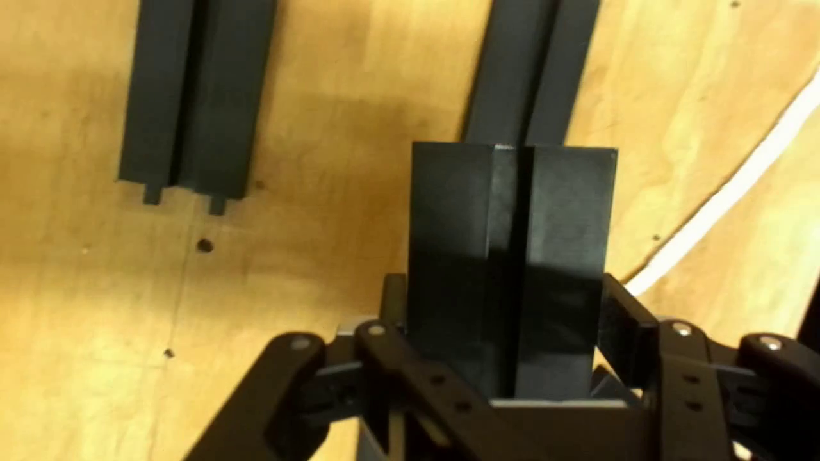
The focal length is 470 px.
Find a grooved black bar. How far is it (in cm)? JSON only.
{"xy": [573, 170], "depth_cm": 14.2}
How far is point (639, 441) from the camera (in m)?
0.085
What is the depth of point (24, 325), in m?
0.271
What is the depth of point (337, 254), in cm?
29.6
